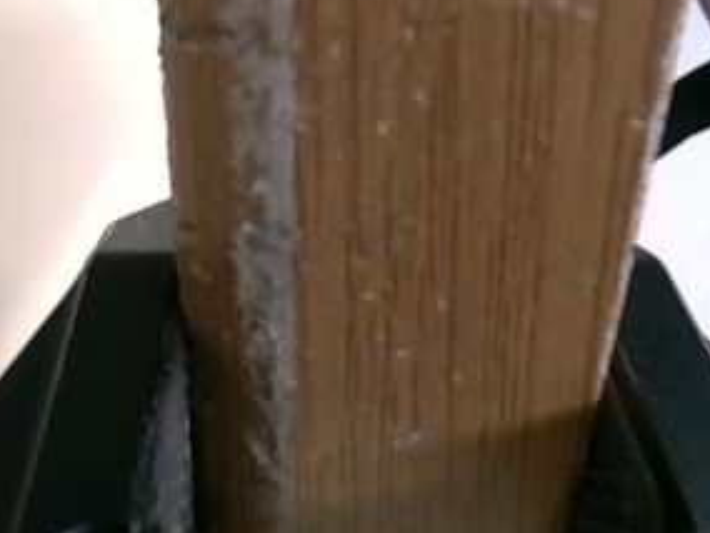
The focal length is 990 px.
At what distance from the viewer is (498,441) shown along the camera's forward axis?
0.068 meters

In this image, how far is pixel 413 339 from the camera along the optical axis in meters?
0.062

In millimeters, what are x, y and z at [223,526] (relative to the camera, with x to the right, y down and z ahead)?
(-10, 19, 73)

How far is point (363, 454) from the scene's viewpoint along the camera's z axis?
67 mm

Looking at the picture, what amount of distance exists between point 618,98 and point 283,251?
0.84 inches

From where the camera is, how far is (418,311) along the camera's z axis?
2.42 inches

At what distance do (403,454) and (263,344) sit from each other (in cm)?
1.3

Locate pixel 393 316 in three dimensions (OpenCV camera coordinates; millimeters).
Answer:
(2, 3, 61)

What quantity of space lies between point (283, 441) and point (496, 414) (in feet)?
0.046

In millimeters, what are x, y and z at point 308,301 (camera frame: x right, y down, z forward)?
(-3, 2, 60)

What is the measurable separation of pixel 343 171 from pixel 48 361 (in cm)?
2.4

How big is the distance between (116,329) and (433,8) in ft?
0.098

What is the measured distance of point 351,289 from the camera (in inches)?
2.37

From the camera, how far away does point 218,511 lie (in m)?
0.073

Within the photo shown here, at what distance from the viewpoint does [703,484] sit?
0.200 ft

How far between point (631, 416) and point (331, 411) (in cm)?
1.9

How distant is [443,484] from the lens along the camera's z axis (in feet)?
0.227

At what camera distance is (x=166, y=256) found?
0.240ft
